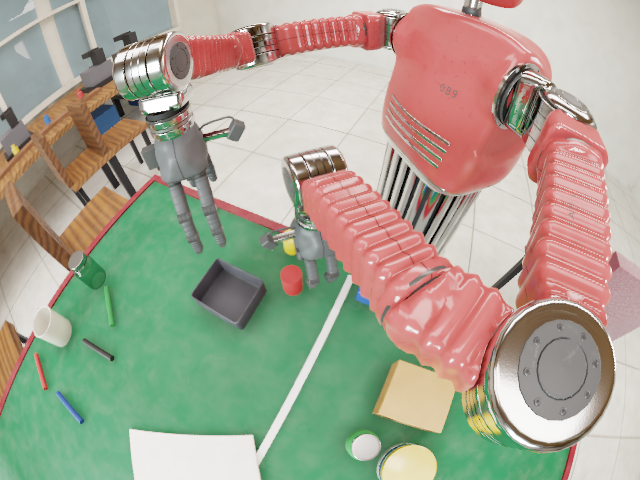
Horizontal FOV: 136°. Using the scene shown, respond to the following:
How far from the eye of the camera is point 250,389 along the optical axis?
46.3 centimetres

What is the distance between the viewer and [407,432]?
412 millimetres

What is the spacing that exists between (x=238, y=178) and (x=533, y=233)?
194.8 centimetres

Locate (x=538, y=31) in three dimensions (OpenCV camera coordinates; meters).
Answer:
(2.775, -2.648, 1.847)

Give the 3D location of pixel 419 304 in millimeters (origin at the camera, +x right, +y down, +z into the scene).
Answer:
(65, 42, 165)

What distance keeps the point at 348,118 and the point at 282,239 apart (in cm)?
236.4

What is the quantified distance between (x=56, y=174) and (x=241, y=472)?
6.900 feet

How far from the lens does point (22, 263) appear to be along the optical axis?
54.81 inches

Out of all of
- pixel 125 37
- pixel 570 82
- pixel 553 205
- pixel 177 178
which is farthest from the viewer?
pixel 570 82

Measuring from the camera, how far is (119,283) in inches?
22.81

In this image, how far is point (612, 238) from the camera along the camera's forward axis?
1.674 meters

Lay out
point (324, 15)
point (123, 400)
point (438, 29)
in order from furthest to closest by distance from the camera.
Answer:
point (324, 15) → point (123, 400) → point (438, 29)

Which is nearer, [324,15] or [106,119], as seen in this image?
[106,119]

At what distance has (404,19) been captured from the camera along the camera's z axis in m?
0.419

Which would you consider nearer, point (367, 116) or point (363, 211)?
point (363, 211)

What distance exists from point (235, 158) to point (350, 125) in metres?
1.102

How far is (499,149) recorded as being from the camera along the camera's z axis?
0.403m

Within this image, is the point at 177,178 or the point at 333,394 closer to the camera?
the point at 177,178

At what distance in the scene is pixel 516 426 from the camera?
0.292 ft

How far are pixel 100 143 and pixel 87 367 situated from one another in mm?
1626

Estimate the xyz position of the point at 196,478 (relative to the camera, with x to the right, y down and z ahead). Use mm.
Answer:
(-238, 459, 334)

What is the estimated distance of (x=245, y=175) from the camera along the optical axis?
75.99 inches

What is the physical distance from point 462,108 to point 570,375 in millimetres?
428
